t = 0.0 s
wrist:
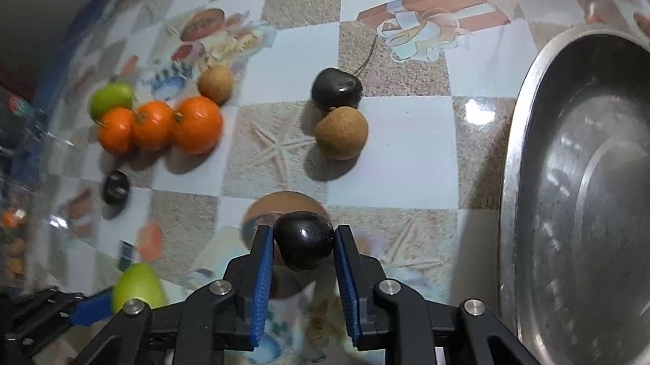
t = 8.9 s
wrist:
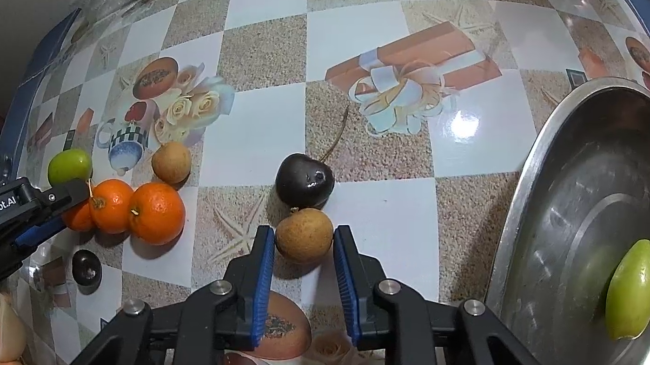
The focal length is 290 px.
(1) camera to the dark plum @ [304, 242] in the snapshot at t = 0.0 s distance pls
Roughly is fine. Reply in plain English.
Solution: The dark plum @ [304, 242] in the snapshot at t = 0.0 s sits about 5 inches away.
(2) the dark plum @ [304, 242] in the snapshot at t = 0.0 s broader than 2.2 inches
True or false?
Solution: False.
